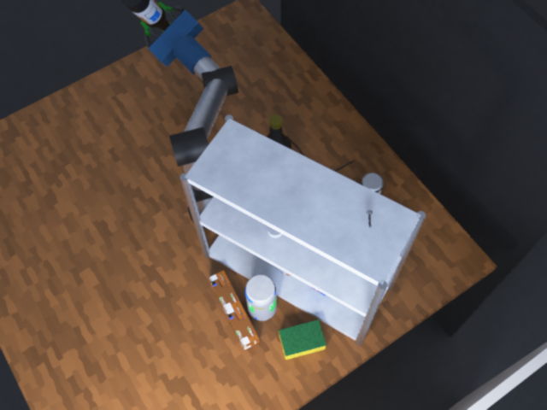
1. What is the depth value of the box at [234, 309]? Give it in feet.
About 5.0 ft.
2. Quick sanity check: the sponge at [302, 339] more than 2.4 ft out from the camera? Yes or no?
Yes.
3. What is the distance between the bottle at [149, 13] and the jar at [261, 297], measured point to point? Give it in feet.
About 2.5 ft.
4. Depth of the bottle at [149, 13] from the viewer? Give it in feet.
About 5.2 ft.
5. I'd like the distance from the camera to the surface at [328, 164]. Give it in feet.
About 5.7 ft.
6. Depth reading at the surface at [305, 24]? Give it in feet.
About 6.9 ft.
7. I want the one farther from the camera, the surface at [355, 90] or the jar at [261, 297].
The surface at [355, 90].
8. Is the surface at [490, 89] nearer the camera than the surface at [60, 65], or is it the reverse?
The surface at [490, 89].
